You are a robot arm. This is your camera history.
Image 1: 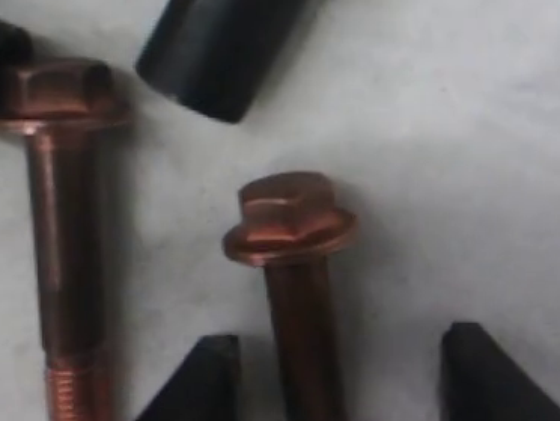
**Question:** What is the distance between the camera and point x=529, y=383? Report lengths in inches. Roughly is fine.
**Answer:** I'd estimate 4 in.

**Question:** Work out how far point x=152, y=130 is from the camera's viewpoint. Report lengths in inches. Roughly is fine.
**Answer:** It's roughly 5 in from the lens.

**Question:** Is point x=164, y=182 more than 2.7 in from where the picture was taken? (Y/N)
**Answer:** Y

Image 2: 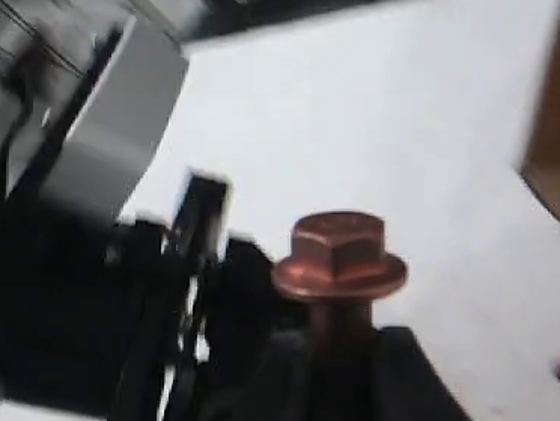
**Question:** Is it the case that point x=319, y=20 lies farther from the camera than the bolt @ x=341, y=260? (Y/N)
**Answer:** Y

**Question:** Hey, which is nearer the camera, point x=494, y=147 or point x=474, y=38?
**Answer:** The nearer one is point x=494, y=147.

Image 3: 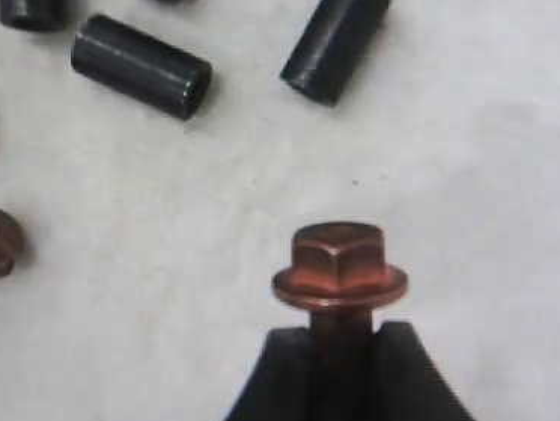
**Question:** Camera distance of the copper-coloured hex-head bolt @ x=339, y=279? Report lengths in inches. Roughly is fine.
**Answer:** That's 4 in.

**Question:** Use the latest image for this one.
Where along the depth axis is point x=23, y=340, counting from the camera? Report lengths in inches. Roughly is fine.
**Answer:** The depth is 10 in.

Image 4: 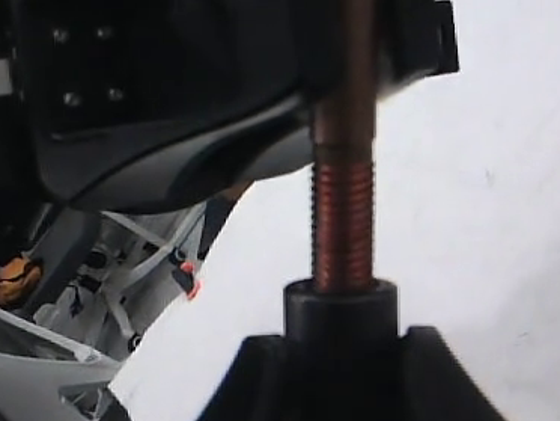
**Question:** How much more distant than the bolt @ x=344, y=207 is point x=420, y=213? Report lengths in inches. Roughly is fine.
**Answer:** Something like 15 in.

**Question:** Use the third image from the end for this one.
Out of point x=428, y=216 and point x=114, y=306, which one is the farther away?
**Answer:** It would be point x=428, y=216.

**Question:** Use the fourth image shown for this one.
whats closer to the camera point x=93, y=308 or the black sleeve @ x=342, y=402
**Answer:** the black sleeve @ x=342, y=402

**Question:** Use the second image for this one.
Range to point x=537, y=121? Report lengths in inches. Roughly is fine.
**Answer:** Its depth is about 15 in.

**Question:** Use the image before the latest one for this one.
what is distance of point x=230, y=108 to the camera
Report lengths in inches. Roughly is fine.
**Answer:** The camera is 9 in from point x=230, y=108.

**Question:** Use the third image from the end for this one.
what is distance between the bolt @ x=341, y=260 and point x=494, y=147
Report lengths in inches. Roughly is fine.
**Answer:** About 15 in, straight-line.

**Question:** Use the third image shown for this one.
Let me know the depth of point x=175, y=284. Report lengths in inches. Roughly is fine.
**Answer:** 9 in from the camera.

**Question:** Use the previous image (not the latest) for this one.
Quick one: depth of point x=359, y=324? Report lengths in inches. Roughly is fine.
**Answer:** Roughly 4 in.

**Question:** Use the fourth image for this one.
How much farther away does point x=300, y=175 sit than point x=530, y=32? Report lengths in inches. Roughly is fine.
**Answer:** Around 6 in, I think.

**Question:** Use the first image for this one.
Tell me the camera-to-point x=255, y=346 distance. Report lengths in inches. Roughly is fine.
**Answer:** It's roughly 5 in from the lens.

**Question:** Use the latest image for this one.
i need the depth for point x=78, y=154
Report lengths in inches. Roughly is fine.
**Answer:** 6 in, roughly.

